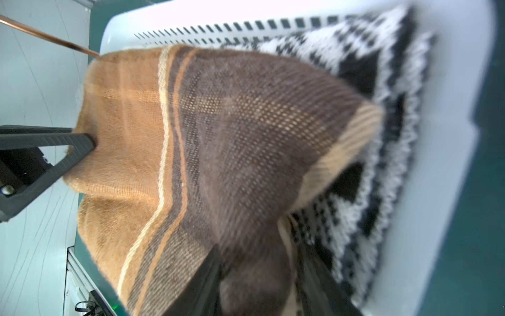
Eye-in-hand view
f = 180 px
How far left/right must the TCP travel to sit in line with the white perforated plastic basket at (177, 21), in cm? 7.4 cm left.
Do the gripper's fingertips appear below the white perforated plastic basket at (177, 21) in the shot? Yes.
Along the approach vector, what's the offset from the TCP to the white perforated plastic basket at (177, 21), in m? 0.131 m.
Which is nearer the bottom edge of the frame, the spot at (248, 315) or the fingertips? The spot at (248, 315).
